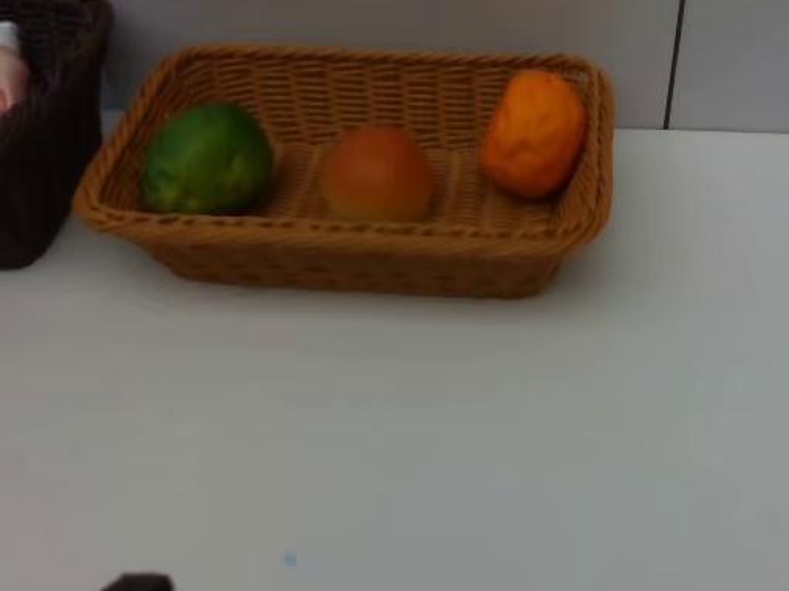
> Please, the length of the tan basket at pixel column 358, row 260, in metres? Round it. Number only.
0.30
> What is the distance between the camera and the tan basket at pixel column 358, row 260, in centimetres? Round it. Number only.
53
